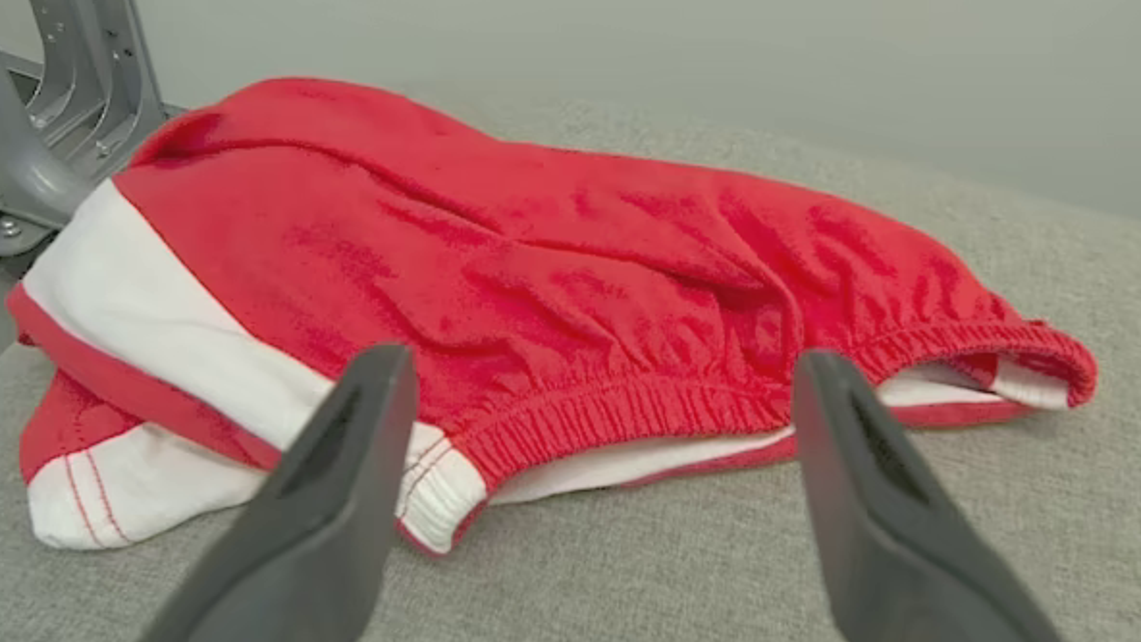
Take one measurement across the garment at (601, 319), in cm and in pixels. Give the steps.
Real size ≈ 28.6 cm
Edges: (12, 310), (1047, 326)
Size in the image = √((1047 - 12)² + (326 - 310)²) = 1035 px
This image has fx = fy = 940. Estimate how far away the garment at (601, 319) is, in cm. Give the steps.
Depth = focal length · real size / size in the image = 940 · 28.6 / 1035 = 26.0 cm
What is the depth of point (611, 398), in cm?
23.3
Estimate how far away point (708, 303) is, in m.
0.26
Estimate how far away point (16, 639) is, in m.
0.21
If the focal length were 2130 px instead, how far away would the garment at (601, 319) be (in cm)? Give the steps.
Depth = focal length · real size / size in the image = 2130 · 28.6 / 1035 = 58.9 cm
